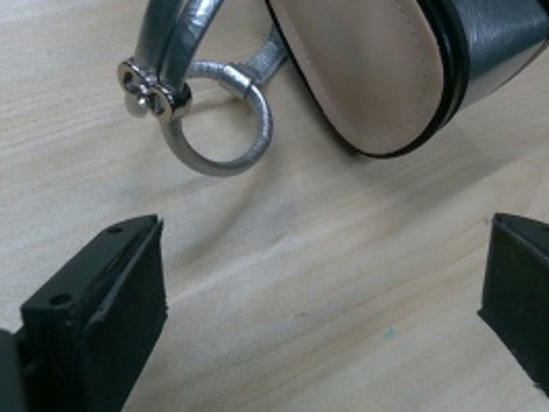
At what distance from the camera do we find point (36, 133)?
5.36 inches

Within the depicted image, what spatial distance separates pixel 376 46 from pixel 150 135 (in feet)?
0.24

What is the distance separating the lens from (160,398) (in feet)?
0.36

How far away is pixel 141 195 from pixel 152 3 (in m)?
0.06

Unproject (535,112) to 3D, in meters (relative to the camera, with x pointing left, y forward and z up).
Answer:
(-0.108, 0.182, 0.039)

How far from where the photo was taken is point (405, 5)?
0.11 metres

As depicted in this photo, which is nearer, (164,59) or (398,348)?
(164,59)

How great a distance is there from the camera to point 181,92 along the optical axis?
0.307 feet

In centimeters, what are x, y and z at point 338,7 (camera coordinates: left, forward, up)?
(-1.9, 13.1, 5.8)

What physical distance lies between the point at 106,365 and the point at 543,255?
0.245 ft

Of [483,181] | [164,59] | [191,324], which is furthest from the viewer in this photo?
[483,181]

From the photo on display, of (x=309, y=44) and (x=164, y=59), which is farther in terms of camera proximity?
(x=309, y=44)

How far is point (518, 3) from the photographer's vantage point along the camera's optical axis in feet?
0.41

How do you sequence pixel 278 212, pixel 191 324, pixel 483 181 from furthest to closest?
pixel 483 181 → pixel 278 212 → pixel 191 324

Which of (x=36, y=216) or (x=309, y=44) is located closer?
(x=36, y=216)

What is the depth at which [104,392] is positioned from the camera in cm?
6.7

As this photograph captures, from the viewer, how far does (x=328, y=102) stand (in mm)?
150

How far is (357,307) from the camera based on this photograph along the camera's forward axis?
0.13 meters

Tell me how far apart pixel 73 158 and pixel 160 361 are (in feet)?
0.21

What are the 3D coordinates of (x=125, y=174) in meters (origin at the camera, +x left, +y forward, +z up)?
(0.044, 0.136, 0.009)

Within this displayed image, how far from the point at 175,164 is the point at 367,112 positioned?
6.1 cm

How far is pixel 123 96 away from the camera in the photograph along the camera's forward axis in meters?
0.15
